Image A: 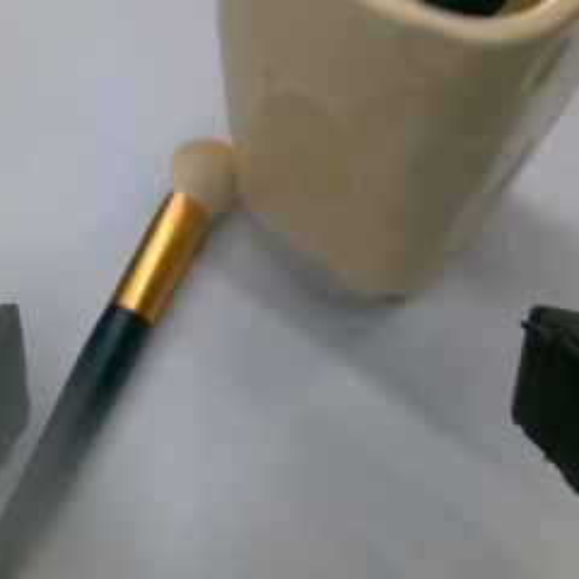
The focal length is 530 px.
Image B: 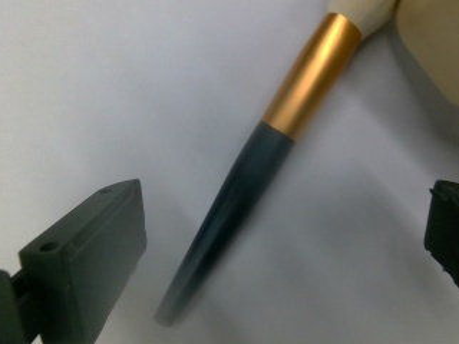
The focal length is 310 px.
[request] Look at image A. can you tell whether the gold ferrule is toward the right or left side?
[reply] left
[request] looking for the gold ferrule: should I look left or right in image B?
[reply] right
